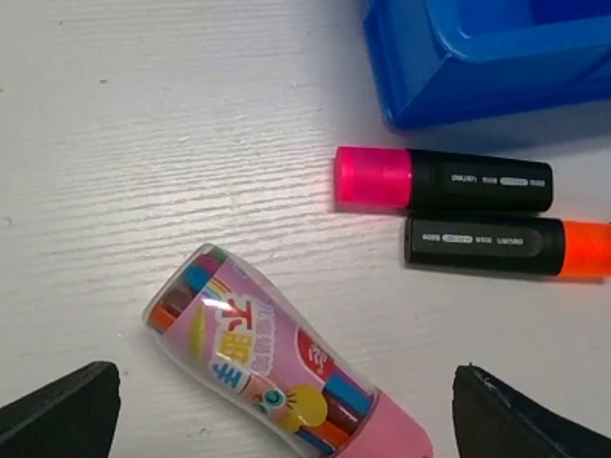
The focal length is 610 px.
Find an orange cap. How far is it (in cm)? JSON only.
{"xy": [596, 253], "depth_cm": 28.4}
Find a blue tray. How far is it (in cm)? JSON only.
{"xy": [529, 40], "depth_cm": 20.9}
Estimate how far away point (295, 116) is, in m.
0.28
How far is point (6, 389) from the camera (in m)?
0.26
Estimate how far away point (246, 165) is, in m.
0.28
